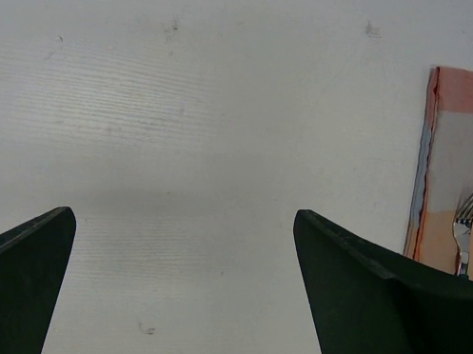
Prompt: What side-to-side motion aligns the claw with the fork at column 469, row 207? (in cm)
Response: right by 29.7 centimetres

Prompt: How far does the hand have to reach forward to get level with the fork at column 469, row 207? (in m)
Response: 0.142 metres

